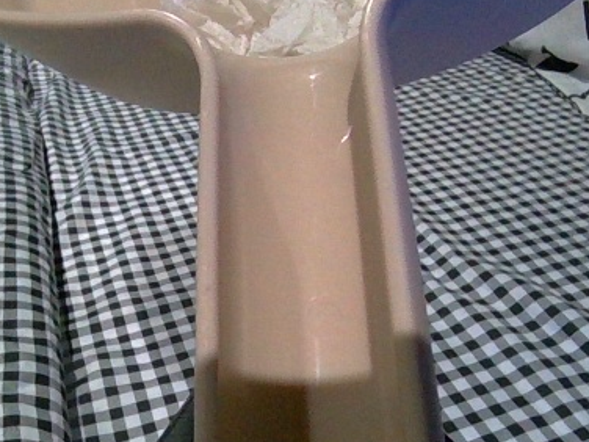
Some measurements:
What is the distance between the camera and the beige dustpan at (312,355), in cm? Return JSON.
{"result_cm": 9.2}
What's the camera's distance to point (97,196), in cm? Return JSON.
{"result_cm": 71.3}
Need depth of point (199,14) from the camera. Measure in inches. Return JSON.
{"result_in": 6.5}
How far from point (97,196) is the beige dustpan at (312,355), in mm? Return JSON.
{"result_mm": 664}
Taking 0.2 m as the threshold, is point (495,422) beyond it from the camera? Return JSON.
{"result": true}
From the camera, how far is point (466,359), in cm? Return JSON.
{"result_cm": 50.9}
